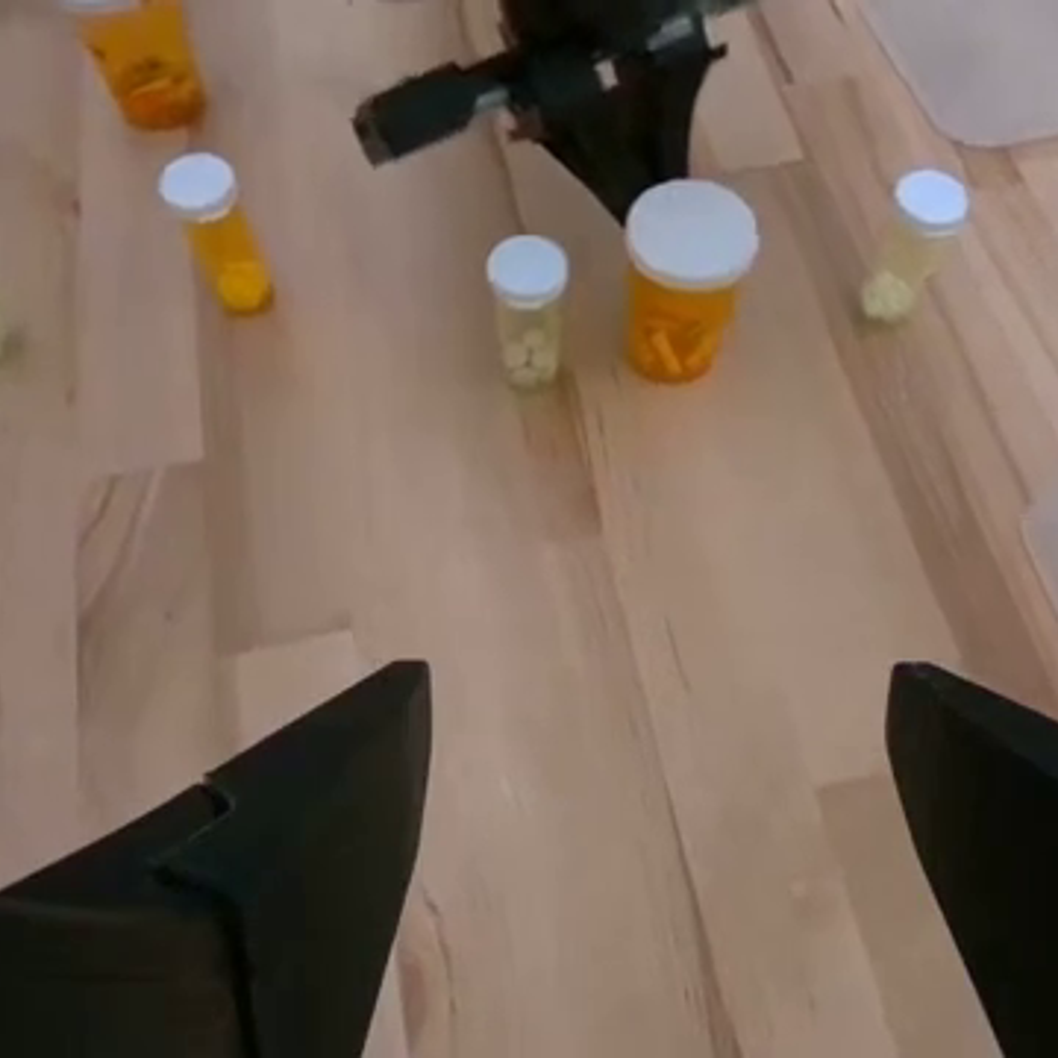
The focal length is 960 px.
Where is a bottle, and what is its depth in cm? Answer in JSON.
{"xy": [198, 177], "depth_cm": 33.3}
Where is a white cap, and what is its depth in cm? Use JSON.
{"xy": [689, 218], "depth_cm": 32.9}
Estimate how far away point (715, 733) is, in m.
0.318
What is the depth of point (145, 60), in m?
0.405
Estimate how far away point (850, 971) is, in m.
0.288
